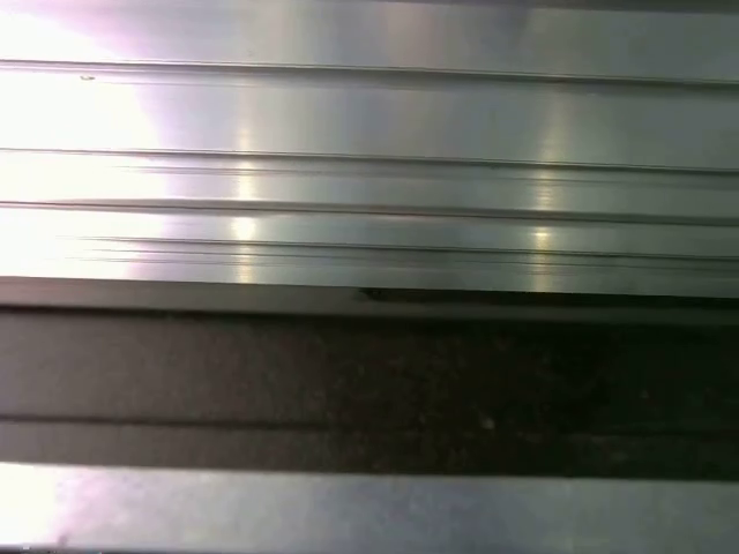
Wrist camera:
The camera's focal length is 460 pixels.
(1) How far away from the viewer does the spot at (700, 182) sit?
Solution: 21.4 cm
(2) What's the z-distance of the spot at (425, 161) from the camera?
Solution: 20.3 cm
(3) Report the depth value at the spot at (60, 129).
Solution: 20.5 cm
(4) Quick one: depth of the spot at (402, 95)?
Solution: 19.8 cm
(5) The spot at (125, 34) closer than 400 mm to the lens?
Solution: yes
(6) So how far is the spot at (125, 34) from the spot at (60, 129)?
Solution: 5.2 cm
